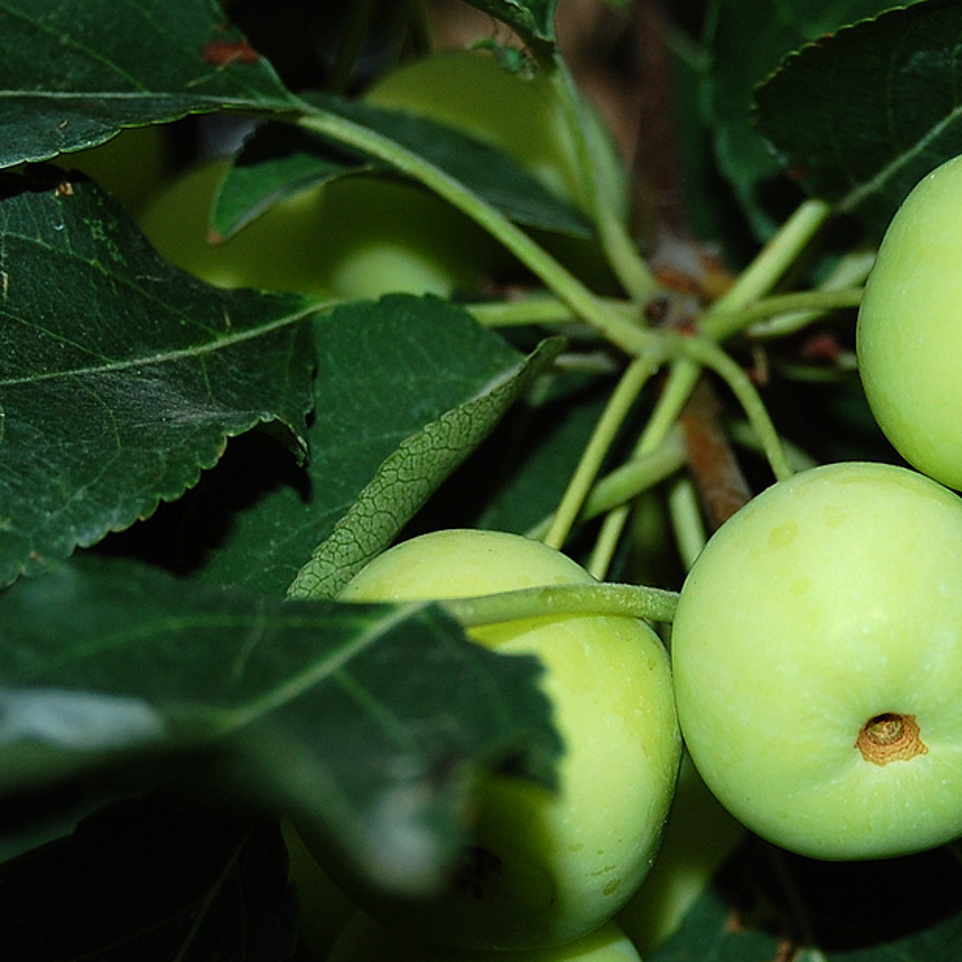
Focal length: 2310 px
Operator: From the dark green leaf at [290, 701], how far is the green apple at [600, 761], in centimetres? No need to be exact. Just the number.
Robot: 3
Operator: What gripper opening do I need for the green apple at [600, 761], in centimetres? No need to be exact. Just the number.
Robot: 3
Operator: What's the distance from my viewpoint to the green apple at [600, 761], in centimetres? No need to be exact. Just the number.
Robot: 18
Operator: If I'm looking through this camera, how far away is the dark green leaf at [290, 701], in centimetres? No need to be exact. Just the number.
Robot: 16
